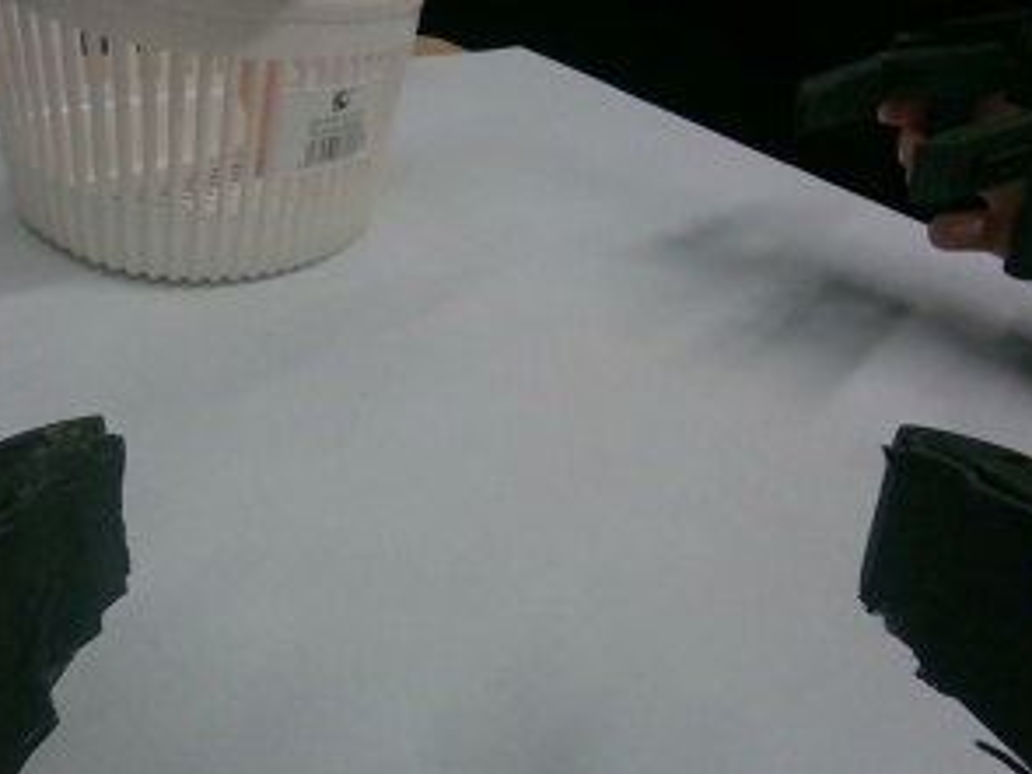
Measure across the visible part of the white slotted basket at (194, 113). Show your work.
True span ~ 13.5 cm
Edge pixels: (1, 140), (386, 140)
Span in the image = 386 - 1 = 385 px
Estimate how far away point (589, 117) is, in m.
0.55
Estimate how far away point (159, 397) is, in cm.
23.0
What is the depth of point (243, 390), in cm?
24.1
